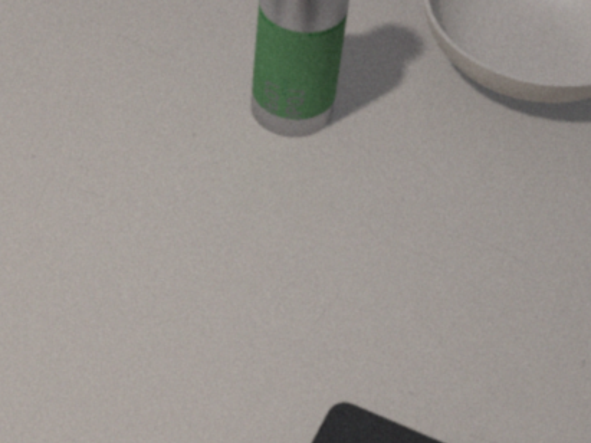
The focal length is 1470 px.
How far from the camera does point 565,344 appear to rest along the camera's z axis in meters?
0.789

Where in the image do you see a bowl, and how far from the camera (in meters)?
[541,13], 0.958 meters

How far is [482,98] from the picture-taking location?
0.908 metres

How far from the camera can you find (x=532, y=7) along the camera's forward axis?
3.153 feet

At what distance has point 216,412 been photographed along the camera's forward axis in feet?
2.436

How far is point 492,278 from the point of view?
815 millimetres

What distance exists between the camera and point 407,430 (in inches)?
28.77

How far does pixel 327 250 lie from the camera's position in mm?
818

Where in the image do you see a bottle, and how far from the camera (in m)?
[301, 26], 0.808 m
